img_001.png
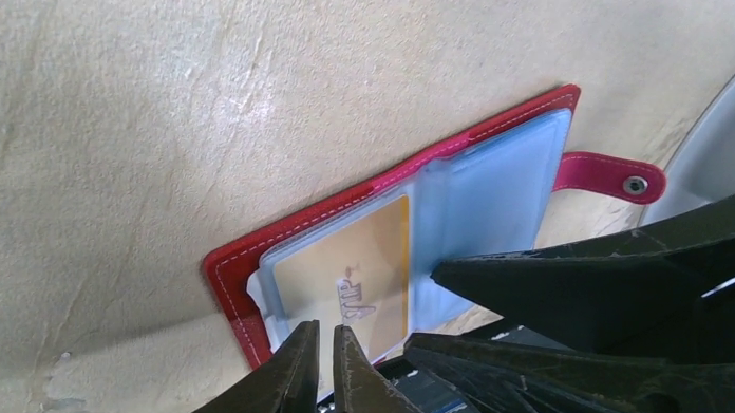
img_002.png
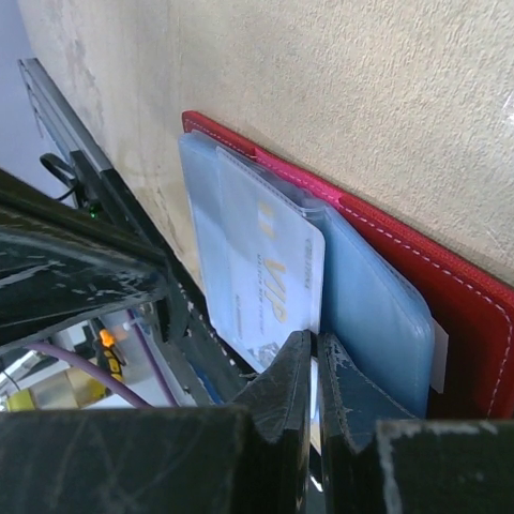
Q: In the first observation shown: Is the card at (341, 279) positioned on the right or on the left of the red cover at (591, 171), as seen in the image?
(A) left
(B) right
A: A
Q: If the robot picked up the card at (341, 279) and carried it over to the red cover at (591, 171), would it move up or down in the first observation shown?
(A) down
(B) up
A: B
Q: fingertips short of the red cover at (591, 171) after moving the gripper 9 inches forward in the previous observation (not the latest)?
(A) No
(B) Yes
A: A
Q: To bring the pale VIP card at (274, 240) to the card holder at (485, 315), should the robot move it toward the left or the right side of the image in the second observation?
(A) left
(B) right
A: B
